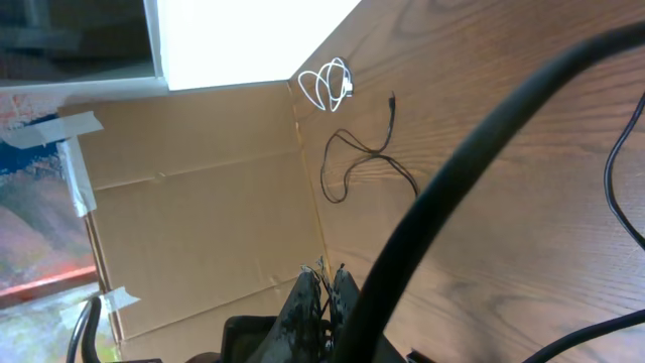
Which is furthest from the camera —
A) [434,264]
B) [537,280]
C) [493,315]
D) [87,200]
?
[87,200]

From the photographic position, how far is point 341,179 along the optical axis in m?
0.842

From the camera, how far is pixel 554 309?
40.8cm

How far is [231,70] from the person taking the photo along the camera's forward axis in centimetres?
85.1

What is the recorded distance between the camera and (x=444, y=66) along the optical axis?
0.480 meters

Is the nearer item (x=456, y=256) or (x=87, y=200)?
(x=456, y=256)

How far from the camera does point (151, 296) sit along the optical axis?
0.836 meters

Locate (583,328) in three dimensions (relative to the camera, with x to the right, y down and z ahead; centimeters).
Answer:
(31.2, 17.5, 38.3)

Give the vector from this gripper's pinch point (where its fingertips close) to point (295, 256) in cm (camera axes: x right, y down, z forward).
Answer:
(-7.2, 19.9, 90.3)

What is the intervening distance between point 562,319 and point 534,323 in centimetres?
4.3

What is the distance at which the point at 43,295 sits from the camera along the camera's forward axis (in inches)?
29.61

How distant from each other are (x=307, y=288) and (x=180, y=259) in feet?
2.921

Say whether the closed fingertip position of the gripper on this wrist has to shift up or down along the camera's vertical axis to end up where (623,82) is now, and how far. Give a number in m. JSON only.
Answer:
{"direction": "up", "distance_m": 0.126}

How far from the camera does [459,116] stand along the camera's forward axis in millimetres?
477

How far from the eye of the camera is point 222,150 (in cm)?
92.5

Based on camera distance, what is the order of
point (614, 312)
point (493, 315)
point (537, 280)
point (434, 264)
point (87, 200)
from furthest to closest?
point (87, 200) → point (434, 264) → point (493, 315) → point (537, 280) → point (614, 312)

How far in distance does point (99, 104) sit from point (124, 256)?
388mm

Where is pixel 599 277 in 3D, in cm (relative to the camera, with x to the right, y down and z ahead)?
(30.8, 10.8, 35.6)

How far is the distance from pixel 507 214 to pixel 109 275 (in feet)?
2.873

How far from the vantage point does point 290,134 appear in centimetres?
101.1

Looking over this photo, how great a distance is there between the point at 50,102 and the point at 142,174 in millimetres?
263

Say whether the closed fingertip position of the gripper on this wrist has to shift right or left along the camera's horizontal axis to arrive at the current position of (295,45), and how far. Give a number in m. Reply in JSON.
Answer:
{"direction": "left", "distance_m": 0.056}

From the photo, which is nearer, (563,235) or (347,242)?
(563,235)

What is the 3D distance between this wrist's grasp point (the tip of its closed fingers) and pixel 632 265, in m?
0.396

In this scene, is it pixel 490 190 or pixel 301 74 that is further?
pixel 301 74

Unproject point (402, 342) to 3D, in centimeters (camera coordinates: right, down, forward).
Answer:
(19.0, 37.2, 74.4)

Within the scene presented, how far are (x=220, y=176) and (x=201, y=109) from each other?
7.66 inches
